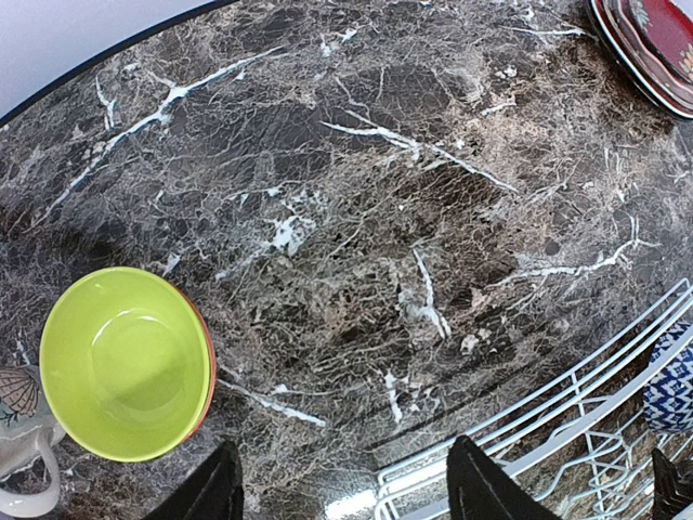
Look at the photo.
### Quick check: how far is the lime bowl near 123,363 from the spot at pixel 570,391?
0.350 m.

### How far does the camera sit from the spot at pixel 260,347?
0.259 m.

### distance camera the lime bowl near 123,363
0.213 m.

